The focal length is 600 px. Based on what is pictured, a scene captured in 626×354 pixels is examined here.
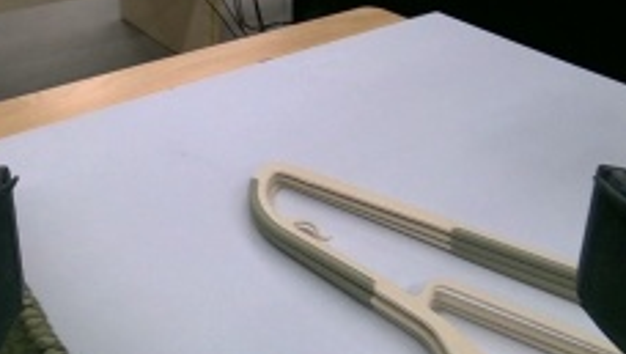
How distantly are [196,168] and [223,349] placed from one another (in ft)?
0.53

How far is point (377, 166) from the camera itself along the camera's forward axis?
0.47 meters

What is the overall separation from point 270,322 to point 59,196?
0.17 metres

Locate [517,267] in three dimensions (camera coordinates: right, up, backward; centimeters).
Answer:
(12.2, -5.5, -38.1)

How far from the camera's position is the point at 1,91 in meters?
1.63

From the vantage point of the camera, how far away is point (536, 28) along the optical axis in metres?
1.13

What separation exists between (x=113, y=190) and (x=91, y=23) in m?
1.92

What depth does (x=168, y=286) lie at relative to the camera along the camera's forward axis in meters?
0.34

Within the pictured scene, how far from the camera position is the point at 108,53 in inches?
75.41

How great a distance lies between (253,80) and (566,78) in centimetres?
32.4

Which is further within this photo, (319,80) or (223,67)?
(223,67)

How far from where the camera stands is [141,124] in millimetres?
471

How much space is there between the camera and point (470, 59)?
0.66 metres

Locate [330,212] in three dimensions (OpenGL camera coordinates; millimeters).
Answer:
(11, -24, -411)

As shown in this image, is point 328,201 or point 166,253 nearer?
point 166,253

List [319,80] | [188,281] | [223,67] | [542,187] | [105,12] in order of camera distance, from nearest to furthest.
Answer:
[188,281]
[542,187]
[319,80]
[223,67]
[105,12]

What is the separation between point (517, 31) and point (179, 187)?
94.1 centimetres

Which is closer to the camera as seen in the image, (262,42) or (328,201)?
(328,201)

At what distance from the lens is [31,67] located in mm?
1773

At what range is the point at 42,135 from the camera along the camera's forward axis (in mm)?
441

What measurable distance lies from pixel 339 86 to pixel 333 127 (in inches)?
3.10

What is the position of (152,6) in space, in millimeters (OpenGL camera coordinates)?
(-553, 586, -1980)

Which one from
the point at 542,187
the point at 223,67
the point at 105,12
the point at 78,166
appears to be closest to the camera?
the point at 78,166
